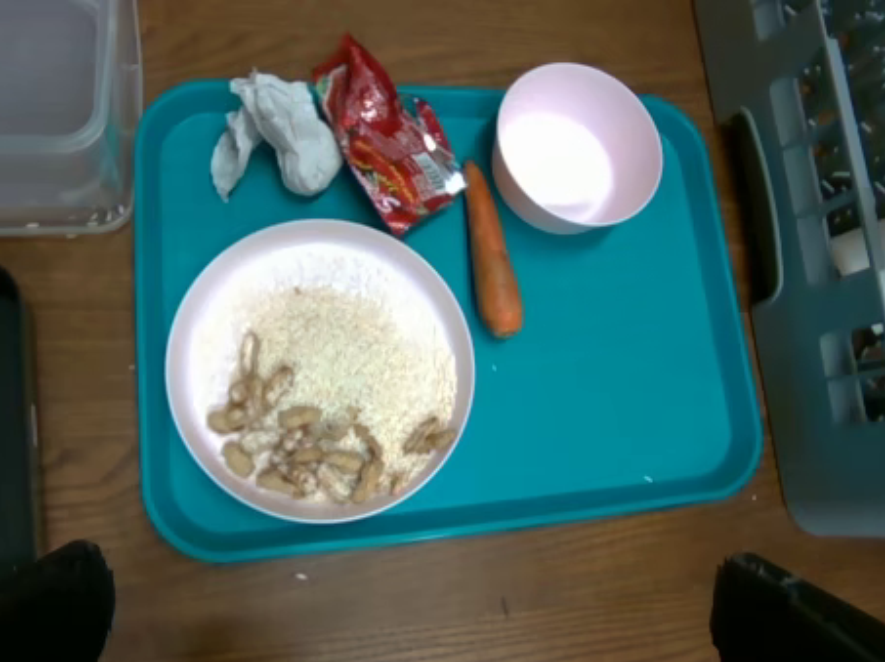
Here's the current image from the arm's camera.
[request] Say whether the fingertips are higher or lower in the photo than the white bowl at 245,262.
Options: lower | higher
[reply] lower
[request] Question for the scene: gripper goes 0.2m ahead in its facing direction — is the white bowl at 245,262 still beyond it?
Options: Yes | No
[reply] Yes
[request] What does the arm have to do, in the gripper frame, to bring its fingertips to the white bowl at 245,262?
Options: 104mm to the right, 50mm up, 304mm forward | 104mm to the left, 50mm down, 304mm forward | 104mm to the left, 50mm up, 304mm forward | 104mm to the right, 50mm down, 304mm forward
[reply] 104mm to the left, 50mm down, 304mm forward
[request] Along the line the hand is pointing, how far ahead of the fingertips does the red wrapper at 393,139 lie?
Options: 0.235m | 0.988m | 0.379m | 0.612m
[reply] 0.379m
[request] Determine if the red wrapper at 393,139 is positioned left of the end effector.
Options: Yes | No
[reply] Yes
